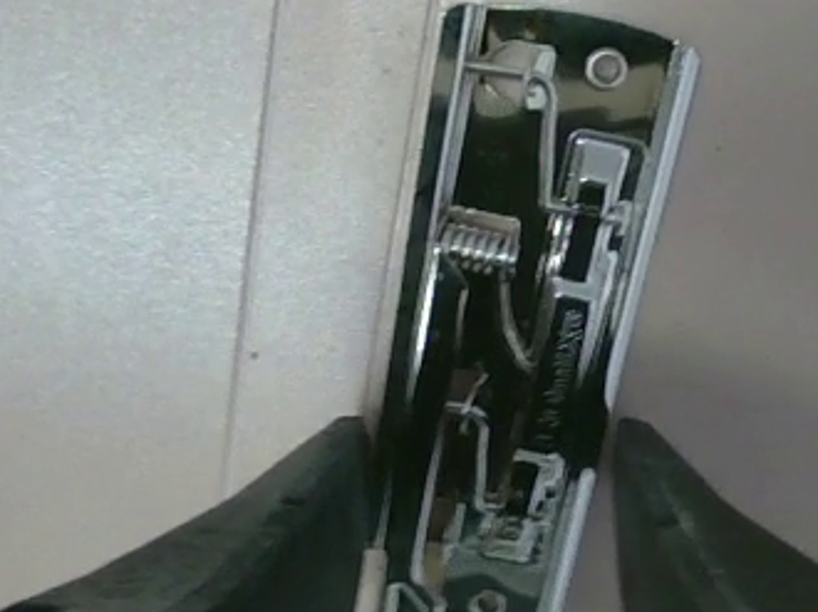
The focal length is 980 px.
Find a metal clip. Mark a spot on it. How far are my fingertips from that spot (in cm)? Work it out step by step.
Where the fingertips would meet: at (490, 445), depth ≈ 14.9 cm
Metal clip: at (558, 107), depth ≈ 13.0 cm
Forward = object depth - fingertip depth = 13.0 - 14.9 = -1.9 cm
Right of the fingertips ≈ 1.0 cm
Down from the fingertips ≈ -4.7 cm
Distance = √(forward² + right² + down²) = √((-1.9)² + 1.0² + (-4.7)²) = 5.2 cm
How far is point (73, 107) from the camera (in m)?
0.141
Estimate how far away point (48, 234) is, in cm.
14.8
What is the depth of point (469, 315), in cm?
13.7
